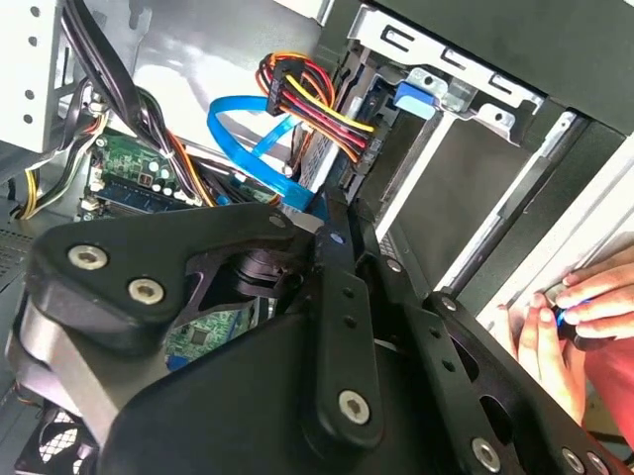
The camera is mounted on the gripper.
quick q: the surface at (x=382, y=275) under 9 cm from the cam? (yes/no)

No

quick q: the surface at (x=42, y=354) under 9.6 cm from the cam? (yes/no)

Yes

quick q: the surface at (x=282, y=140) under 25 cm from the cam? (yes/no)

No

quick q: the surface at (x=313, y=151) under 50 cm from the cam? (yes/no)

Yes

